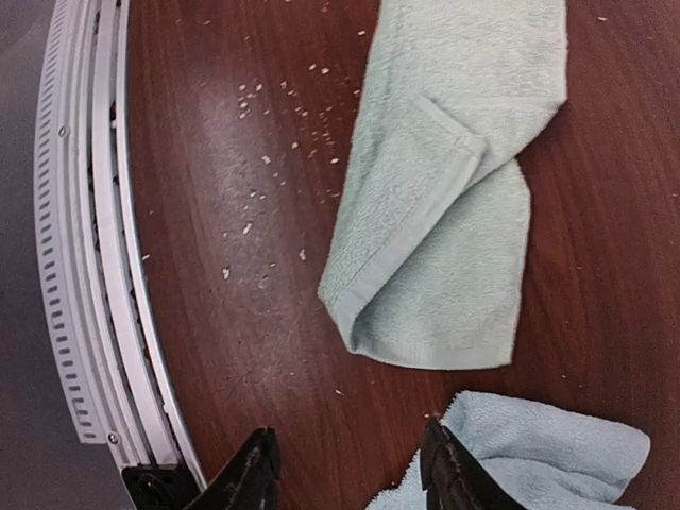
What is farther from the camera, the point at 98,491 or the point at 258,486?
the point at 98,491

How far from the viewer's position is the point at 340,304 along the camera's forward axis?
197 millimetres

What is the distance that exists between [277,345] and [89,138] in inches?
9.59

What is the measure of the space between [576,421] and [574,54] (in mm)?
261

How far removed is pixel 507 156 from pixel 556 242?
0.211 feet

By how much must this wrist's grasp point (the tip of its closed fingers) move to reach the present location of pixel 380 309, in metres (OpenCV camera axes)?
(0.019, -0.022, 0.110)

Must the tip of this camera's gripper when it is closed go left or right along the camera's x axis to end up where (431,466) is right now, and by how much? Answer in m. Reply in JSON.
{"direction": "right", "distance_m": 0.023}

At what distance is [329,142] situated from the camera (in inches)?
8.80

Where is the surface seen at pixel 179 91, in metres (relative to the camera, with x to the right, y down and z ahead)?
(-0.129, -0.125, 0.242)

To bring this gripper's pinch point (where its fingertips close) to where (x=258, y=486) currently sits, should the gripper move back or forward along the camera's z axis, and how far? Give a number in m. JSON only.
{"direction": "back", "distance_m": 0.018}

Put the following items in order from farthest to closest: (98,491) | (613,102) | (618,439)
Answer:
(98,491)
(613,102)
(618,439)

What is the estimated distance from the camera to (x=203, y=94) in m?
0.24

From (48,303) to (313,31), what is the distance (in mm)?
319

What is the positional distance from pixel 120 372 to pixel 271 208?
17.8 centimetres

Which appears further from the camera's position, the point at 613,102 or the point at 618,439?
the point at 613,102

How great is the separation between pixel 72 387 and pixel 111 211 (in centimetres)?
15.8

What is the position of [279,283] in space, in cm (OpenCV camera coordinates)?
(-4.1, 1.9, 22.2)

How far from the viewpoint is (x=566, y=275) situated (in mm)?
200

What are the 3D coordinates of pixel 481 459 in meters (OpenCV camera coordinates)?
(0.083, 0.125, 0.183)

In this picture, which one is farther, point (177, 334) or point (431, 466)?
point (177, 334)

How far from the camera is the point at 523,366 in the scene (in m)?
0.20

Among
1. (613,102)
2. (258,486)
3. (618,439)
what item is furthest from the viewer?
(613,102)

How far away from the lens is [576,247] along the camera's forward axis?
200mm

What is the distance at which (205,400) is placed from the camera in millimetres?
224

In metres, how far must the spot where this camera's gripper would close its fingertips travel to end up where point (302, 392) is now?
0.13

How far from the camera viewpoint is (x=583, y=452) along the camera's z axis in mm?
174

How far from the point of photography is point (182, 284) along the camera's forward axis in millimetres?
230
